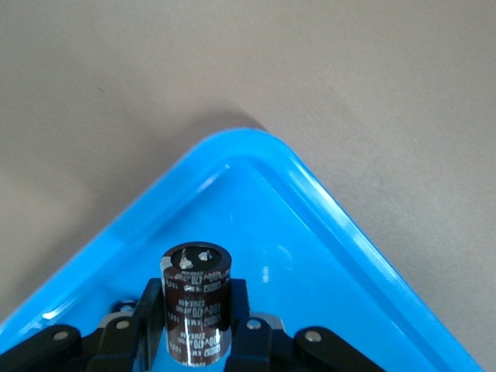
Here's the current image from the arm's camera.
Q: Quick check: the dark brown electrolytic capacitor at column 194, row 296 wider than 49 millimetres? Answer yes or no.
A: No.
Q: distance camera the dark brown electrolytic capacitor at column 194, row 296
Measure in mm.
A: 133 millimetres.
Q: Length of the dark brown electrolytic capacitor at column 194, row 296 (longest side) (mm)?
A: 52 millimetres.
